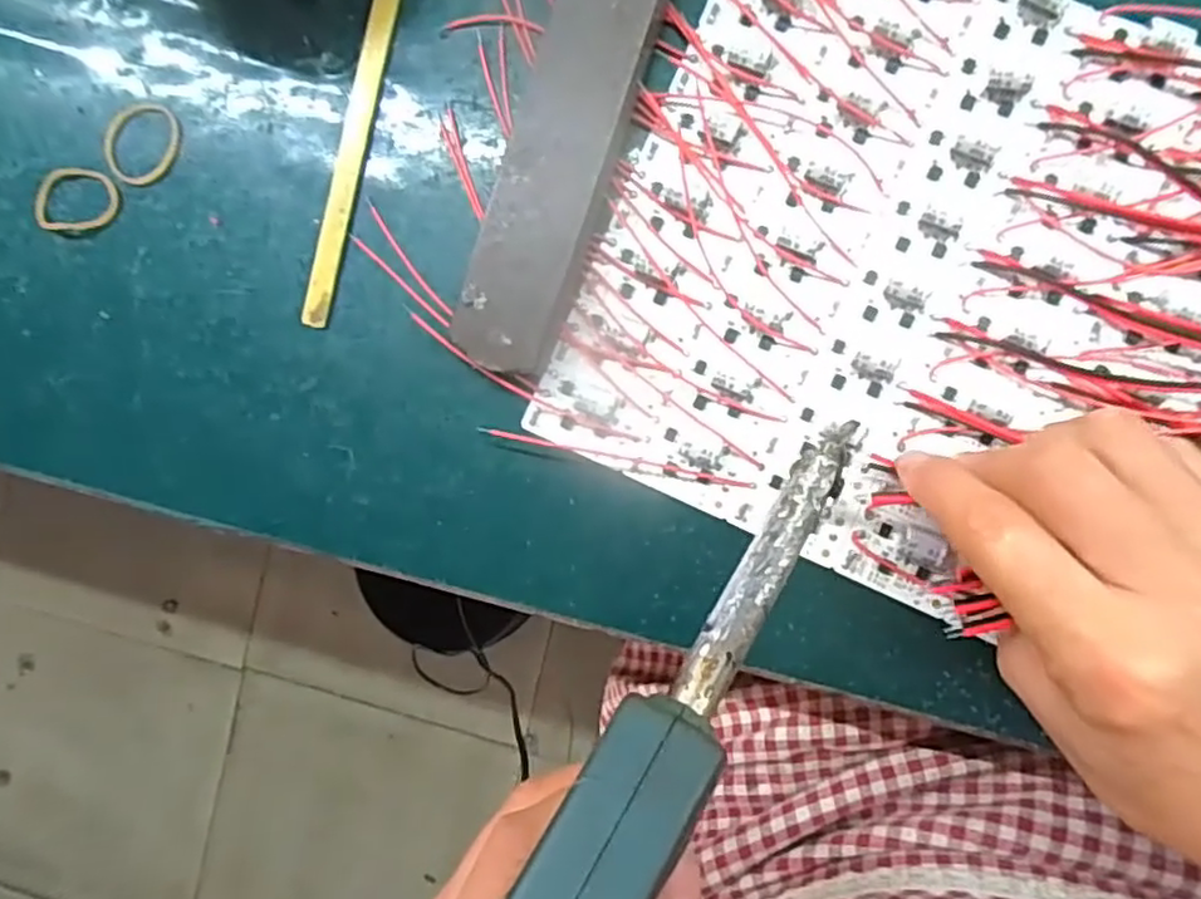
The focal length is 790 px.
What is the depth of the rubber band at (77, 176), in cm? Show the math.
Edge pixels: (34, 201), (122, 201)
True size ≈ 3.3 cm
Size in the image = 122 - 34 = 88 px
Depth = focal length * true size / size in the image = 790 * 3.3 / 88 = 29.6 cm
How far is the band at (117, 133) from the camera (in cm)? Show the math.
Edge pixels: (142, 102), (142, 187)
True size ≈ 3.2 cm
Size in the image = 187 - 102 = 85 px
Depth = focal length * true size / size in the image = 790 * 3.2 / 85 = 29.7 cm
